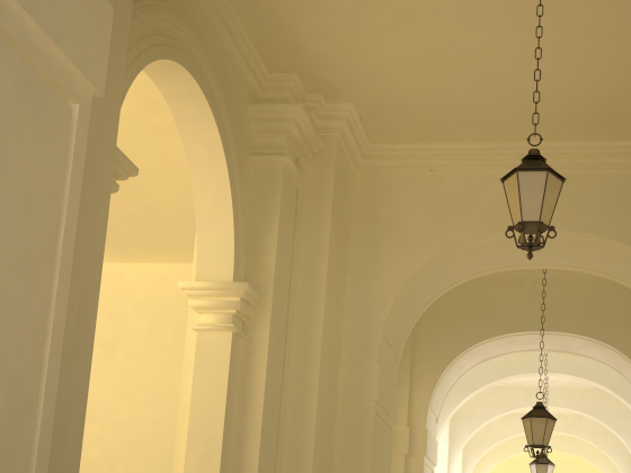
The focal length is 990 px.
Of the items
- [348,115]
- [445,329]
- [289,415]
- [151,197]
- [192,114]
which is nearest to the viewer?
[192,114]

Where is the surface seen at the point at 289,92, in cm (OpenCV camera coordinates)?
(-25, -143, 1058)

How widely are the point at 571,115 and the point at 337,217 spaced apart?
108 inches

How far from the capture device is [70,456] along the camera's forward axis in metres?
5.77

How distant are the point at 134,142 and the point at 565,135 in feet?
17.1

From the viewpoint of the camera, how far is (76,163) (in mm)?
4397

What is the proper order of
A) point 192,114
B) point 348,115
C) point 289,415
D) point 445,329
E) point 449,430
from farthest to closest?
point 449,430 > point 445,329 > point 348,115 > point 289,415 > point 192,114

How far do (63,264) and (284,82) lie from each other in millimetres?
6592

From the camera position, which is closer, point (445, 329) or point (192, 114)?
point (192, 114)

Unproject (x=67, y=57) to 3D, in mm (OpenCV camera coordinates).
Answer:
(-999, -703, 4303)

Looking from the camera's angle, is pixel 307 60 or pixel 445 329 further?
pixel 445 329

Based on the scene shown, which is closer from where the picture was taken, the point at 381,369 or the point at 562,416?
the point at 381,369

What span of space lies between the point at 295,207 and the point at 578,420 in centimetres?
1894

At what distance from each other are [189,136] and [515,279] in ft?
25.9

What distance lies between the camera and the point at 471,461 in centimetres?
2749

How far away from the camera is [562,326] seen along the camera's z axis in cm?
1535

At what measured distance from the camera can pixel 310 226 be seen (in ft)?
35.6

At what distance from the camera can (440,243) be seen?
11512 millimetres

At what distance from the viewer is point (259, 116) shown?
10.4m

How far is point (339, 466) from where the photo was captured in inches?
428

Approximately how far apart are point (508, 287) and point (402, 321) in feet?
13.7

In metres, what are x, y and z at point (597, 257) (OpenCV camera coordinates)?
(3.38, 0.23, 11.76)

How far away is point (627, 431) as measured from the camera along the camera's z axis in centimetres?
2315
